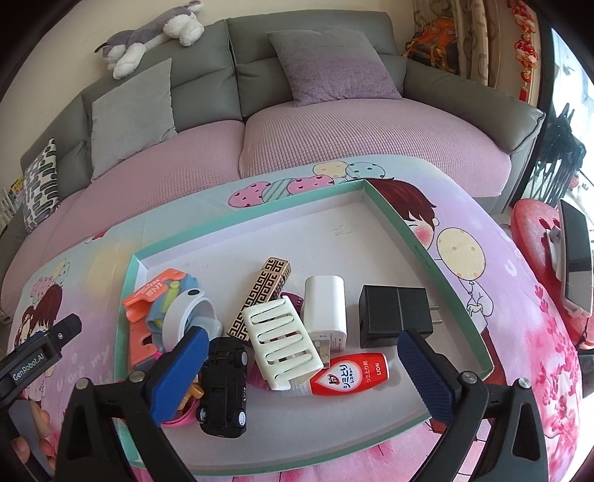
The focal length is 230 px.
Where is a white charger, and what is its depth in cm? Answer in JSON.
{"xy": [325, 307], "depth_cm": 13.9}
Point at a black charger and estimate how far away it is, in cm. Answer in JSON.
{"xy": [393, 315], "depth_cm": 14.4}
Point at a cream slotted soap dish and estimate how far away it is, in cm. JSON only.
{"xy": [281, 340], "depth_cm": 11.9}
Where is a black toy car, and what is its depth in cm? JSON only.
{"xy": [224, 386], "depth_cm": 13.1}
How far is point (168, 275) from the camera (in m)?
0.197
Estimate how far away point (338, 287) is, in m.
0.148
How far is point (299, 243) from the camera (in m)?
0.232
